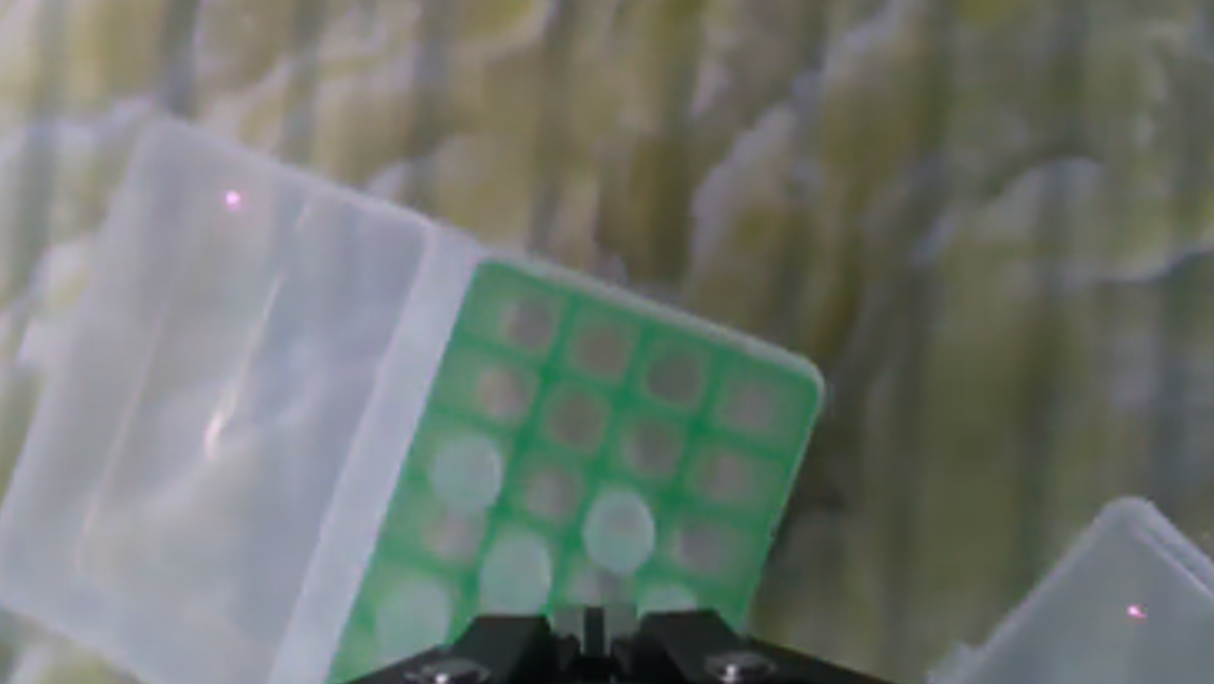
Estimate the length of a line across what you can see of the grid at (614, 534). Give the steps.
Actual span ≈ 8.1 cm
Edge pixels: (408, 462), (754, 584)
Span in the image = √((754 − 408)² + (584 − 462)²) = 367 px
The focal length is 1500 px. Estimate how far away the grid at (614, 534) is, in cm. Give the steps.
Distance = focal length × actual span / span in the image = 1500 × 8.1 / 367 = 33.1 cm
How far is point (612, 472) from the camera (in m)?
0.33
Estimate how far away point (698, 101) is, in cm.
47.0
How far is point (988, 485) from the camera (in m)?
0.47
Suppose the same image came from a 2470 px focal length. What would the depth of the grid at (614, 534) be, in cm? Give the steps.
Distance = focal length × actual span / span in the image = 2470 × 8.1 / 367 = 54.5 cm
